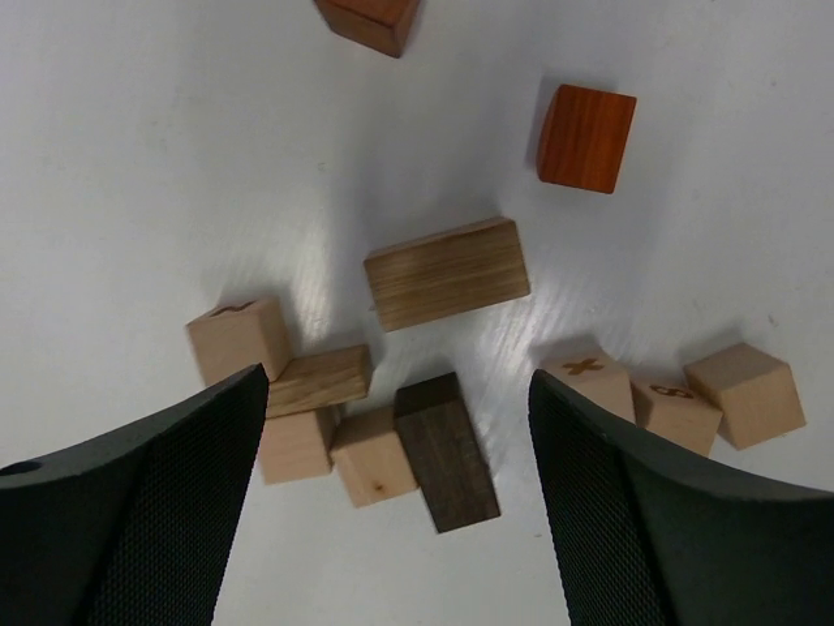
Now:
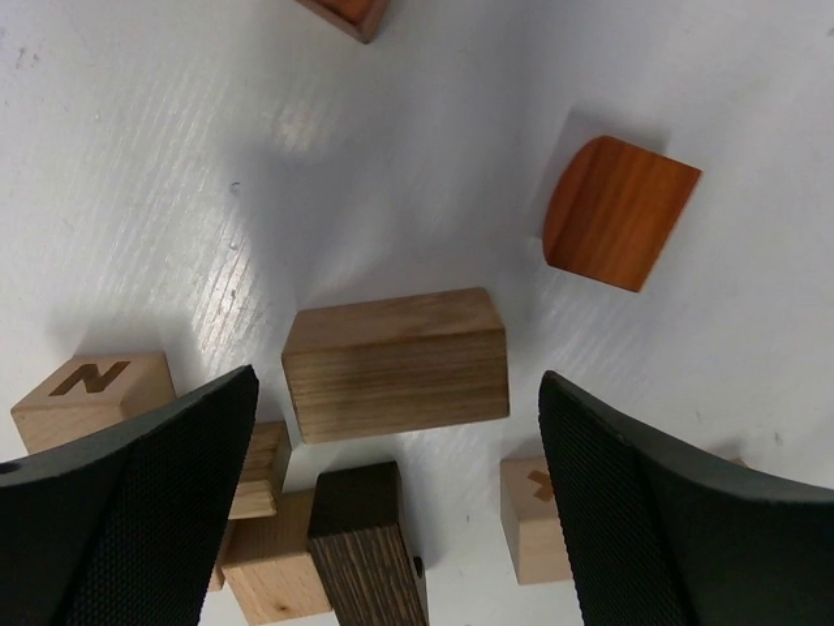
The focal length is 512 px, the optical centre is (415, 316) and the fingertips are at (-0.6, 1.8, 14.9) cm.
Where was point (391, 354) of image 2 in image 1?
[439, 251]
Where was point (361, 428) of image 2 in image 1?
[426, 312]
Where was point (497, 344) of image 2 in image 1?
[511, 235]
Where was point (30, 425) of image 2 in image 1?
[199, 333]
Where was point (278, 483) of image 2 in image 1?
[367, 377]
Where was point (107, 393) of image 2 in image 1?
[247, 310]
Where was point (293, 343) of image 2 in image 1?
[371, 256]
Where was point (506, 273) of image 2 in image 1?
[515, 196]
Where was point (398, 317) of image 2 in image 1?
[440, 235]
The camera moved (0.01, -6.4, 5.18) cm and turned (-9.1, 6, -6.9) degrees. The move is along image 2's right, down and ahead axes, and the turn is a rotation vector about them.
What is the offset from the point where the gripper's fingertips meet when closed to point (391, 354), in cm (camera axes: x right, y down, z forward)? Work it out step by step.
In image 1: (439, 251)
Lens distortion: small
With the camera's turn undone = (439, 251) rotated by (9.1, -6, 6.9) degrees = (398, 166)
Disparity in y = 166 - 354 = -188 px
Pixels from centre = 166 - 316 = -150 px
Depth = (focal length * move down - pixels from centre * move ahead) / disparity = (512 * (-6.4) - (-150) * 5.18) / (-188) = (-3276.8 - (-777)) / (-188) = -2499.8 / (-188) = 13.3 cm
Right of the camera = (x - centre x) * depth / focal length = (391 - 415) * 13.3 / 512 = -0.6 cm
Down from the camera = (y - centre y) * depth / focal length = (354 - 316) * 13.3 / 512 = 1.0 cm
Offset = (right, down, depth) - fingertips = (-0.6, 1.0, 13.3) - (-0.6, 1.8, 14.9) = (0.0, -0.8, -1.6) cm
Between the fingers? maybe
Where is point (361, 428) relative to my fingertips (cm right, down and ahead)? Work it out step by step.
In image 1: (426, 312)
Lens distortion: small
With the camera's turn undone = (426, 312) rotated by (9.1, -6, 6.9) degrees = (377, 228)
Disparity in y = 228 - 428 = -200 px
Pixels from centre = 228 - 316 = -88 px
Depth = (focal length * move down - pixels from centre * move ahead) / disparity = (512 * (-6.4) - (-88) * 5.18) / (-200) = (-3276.8 - (-455.84)) / (-200) = -2820.96 / (-200) = 14.1 cm
Right of the camera = (x - centre x) * depth / focal length = (361 - 415) * 14.1 / 512 = -1.5 cm
Down from the camera = (y - centre y) * depth / focal length = (428 - 316) * 14.1 / 512 = 3.1 cm
Offset = (right, down, depth) - fingertips = (-1.5, 3.1, 14.1) - (-0.6, 1.8, 14.9) = (-0.9, 1.3, -0.8) cm
Between the fingers? yes
